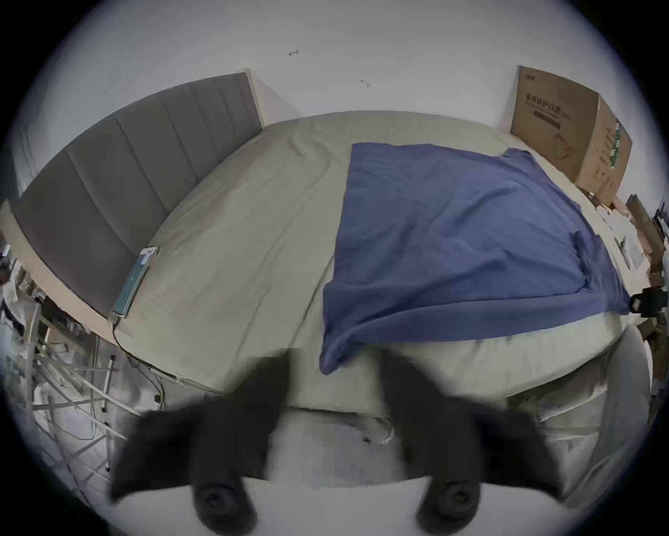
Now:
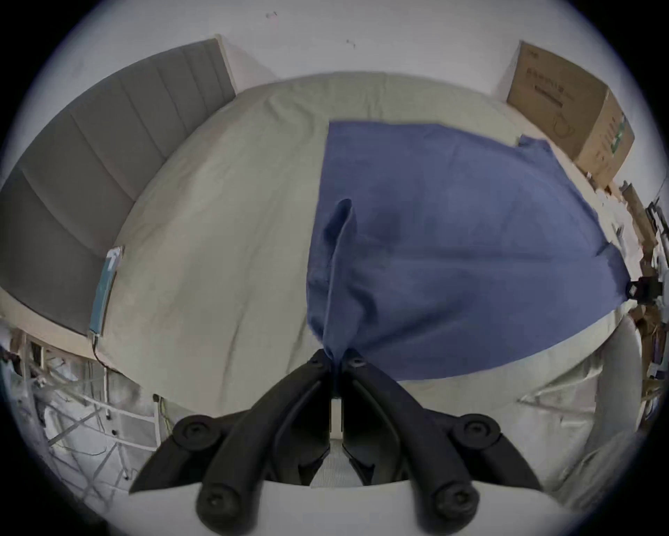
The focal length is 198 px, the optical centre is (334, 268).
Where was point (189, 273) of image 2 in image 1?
[217, 271]
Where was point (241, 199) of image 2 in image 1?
[267, 218]
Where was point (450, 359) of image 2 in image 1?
[431, 346]
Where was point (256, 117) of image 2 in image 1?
[281, 151]
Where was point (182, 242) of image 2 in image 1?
[212, 247]
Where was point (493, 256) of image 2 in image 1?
[476, 265]
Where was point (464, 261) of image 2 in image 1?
[447, 268]
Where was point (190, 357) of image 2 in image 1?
[208, 336]
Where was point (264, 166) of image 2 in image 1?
[287, 193]
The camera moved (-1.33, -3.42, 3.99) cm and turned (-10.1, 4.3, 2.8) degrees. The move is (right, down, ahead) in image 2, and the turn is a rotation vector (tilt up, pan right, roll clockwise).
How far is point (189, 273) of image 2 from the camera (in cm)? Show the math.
Same point in image 1: (217, 271)
Lens distortion: too large to triangulate
Estimated depth ≈ 18.5 cm
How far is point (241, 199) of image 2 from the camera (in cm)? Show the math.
Same point in image 1: (267, 218)
Lens distortion: too large to triangulate
Estimated depth ≈ 22.7 cm
